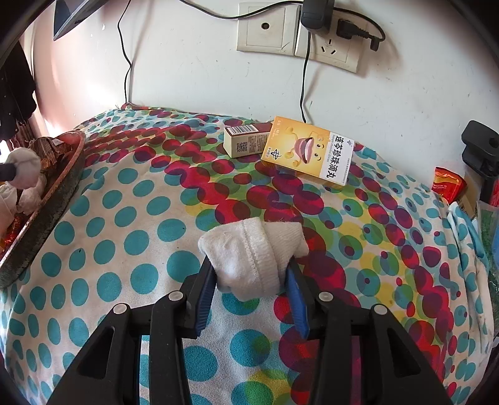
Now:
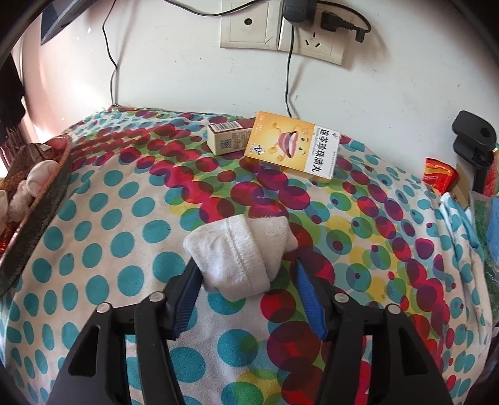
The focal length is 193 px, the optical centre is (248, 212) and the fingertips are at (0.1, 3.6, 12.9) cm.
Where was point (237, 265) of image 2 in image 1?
[251, 266]
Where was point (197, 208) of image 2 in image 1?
[213, 209]
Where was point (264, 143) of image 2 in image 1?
[280, 148]
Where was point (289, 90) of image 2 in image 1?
[305, 95]
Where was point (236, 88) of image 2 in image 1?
[252, 92]
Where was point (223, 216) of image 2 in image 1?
[239, 218]
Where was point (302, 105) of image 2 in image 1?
[316, 111]
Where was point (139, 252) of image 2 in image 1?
[154, 250]
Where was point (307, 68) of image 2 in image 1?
[322, 74]
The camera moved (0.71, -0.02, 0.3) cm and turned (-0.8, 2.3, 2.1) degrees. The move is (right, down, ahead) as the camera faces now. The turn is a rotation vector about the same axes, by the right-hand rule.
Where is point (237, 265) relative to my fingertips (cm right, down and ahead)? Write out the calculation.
Match in image 1: (251, 266)
Lens distortion: small
With the camera's turn undone = (251, 266) rotated by (0.8, -2.3, -2.1) degrees = (245, 263)
Shift in x = 245 − 237 = 8 px, too small to triangulate
Estimated depth ≈ 10.3 cm
Right of the camera = (x − centre x) × depth / focal length = (237 − 248) × 10.3 / 193 = -0.6 cm
Down from the camera = (y − centre y) × depth / focal length = (265 − 212) × 10.3 / 193 = 2.8 cm
Offset = (right, down, depth) − fingertips = (-0.6, 2.8, 10.3) − (0.1, 3.6, 12.9) = (-0.7, -0.8, -2.6) cm
Would closing now pinch that exact spot? maybe
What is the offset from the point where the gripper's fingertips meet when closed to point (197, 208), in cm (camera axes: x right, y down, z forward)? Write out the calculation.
Match in image 1: (213, 209)
Lens distortion: small
With the camera's turn undone = (213, 209) rotated by (0.8, -2.3, -2.1) degrees = (205, 208)
Shift in x = 205 − 197 = 8 px, too small to triangulate
Estimated depth ≈ 16.8 cm
Right of the camera = (x − centre x) × depth / focal length = (197 − 248) × 16.8 / 193 = -4.4 cm
Down from the camera = (y − centre y) × depth / focal length = (208 − 212) × 16.8 / 193 = -0.3 cm
Offset = (right, down, depth) − fingertips = (-4.4, -0.3, 16.8) − (0.1, 3.6, 12.9) = (-4.5, -3.9, 3.9) cm
Would closing now pinch that exact spot? no
